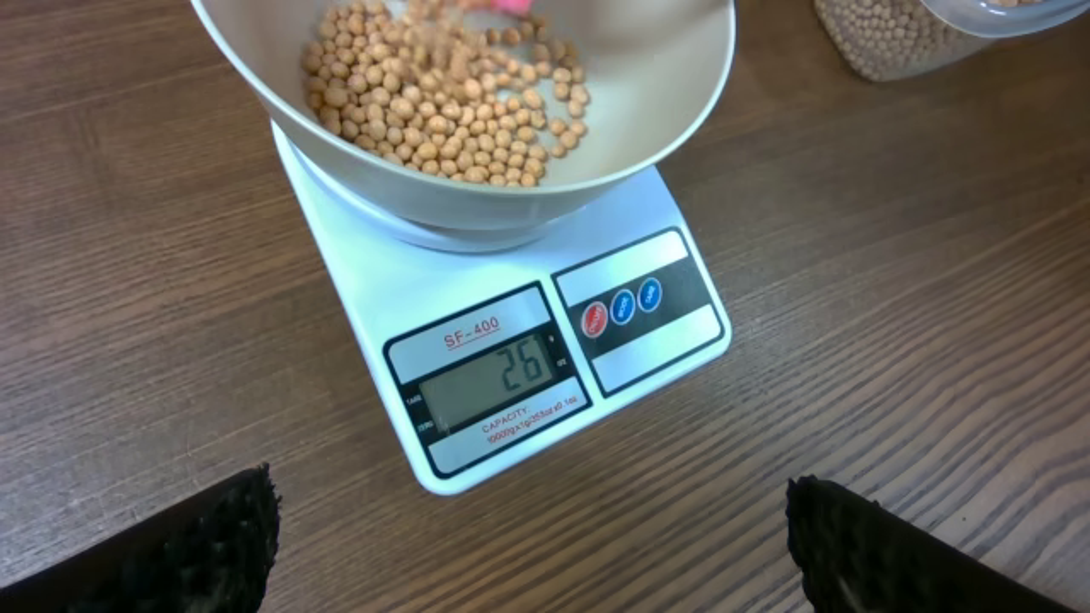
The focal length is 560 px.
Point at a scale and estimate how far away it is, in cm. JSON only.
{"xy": [523, 329], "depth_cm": 22.2}
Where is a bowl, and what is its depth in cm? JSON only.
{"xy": [656, 45], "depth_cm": 21.5}
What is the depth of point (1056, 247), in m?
0.345
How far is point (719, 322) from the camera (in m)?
0.250
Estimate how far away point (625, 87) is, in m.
0.228
